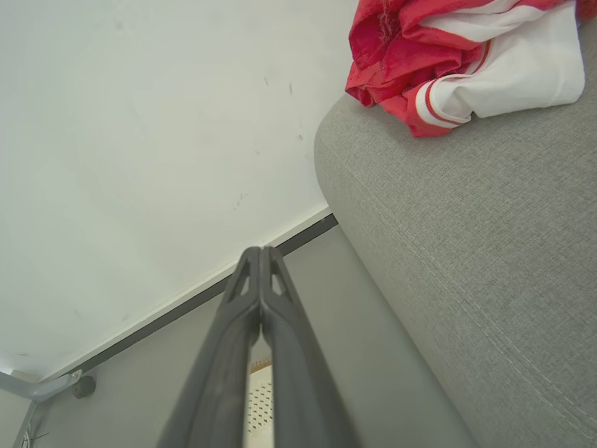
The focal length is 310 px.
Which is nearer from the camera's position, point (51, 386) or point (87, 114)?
point (87, 114)

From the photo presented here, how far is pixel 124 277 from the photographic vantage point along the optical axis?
735 millimetres

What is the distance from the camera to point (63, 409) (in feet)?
2.722

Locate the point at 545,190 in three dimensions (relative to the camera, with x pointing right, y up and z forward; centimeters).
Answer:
(14.9, 2.0, 19.4)

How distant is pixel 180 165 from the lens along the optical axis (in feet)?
2.022

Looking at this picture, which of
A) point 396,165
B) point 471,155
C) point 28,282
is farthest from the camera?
point 28,282

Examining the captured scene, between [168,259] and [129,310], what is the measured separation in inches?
8.77

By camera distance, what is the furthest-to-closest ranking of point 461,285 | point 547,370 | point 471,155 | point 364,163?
point 364,163
point 471,155
point 461,285
point 547,370

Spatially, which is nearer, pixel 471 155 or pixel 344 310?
pixel 471 155

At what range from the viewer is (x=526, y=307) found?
0.171 m

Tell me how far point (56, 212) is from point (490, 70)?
0.764 meters

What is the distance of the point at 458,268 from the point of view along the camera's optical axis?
214 mm

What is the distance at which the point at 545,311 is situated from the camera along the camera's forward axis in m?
0.163

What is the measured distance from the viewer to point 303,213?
0.740 metres

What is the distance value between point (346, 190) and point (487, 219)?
0.185 meters

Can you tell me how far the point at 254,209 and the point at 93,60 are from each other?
1.319 ft

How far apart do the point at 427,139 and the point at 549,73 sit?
9.2 centimetres

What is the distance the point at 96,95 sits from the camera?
0.518 metres

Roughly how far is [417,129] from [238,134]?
410mm

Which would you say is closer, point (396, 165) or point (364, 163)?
point (396, 165)

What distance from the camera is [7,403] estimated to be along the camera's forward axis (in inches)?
29.31

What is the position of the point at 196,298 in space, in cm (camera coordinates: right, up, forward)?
(-28.9, -21.2, 82.5)

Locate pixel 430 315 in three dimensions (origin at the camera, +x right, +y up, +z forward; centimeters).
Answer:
(10.1, -7.0, 23.7)
